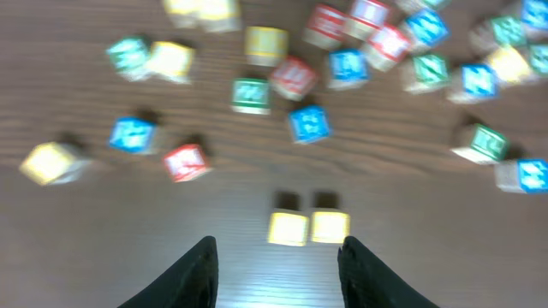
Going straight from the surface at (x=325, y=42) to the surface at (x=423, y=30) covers 10.3 cm.
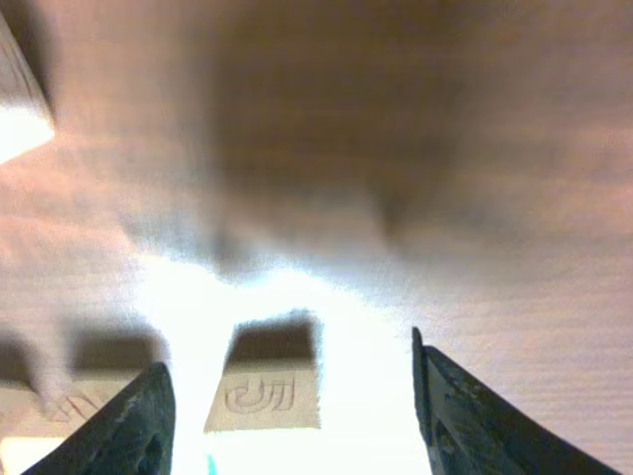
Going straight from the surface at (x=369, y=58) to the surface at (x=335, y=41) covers 1.0 cm.
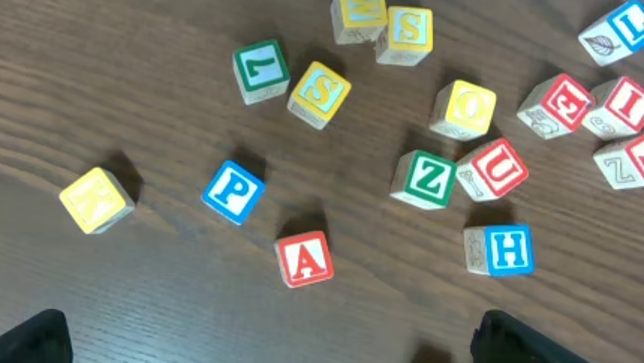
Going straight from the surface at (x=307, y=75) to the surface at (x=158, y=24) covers 11.6 cm.
